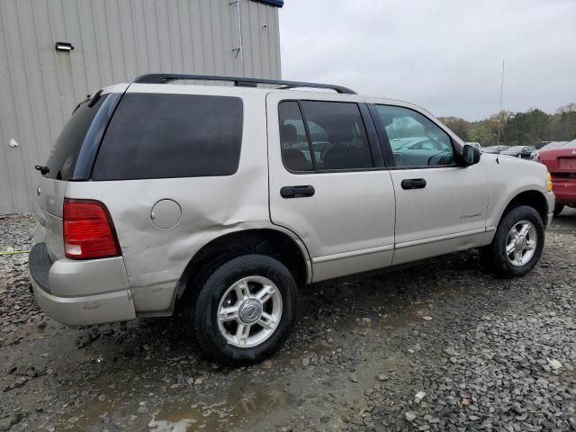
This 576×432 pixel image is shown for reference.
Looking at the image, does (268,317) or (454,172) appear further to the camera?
(454,172)

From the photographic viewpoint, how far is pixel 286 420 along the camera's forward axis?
87.8 inches

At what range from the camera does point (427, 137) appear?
3.62m

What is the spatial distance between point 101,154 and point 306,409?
1.84 metres

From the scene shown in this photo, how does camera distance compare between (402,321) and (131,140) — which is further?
(402,321)

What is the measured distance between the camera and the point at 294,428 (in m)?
2.17

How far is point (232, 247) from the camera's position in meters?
2.69

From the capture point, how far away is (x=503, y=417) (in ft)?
7.20

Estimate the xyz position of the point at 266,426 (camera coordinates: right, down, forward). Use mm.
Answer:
(-113, 1125, 2189)

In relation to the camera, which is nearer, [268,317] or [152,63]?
[268,317]

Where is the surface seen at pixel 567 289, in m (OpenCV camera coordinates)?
(2.66, 0.70, 3.89)

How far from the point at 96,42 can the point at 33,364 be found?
22.4ft

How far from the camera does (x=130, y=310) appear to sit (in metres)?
2.36

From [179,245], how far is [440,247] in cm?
227

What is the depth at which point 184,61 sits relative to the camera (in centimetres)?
876

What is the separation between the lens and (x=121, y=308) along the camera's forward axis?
7.65 ft

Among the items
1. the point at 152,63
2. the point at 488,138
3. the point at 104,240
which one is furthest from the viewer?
the point at 488,138

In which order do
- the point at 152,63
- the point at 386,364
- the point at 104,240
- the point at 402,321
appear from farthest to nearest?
the point at 152,63
the point at 402,321
the point at 386,364
the point at 104,240

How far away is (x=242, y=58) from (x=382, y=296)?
24.4 feet

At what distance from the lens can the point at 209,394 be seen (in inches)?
97.5

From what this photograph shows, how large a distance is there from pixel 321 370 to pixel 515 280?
2572mm

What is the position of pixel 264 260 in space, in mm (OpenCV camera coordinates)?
(-157, 293, 2689)

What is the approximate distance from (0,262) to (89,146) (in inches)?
146
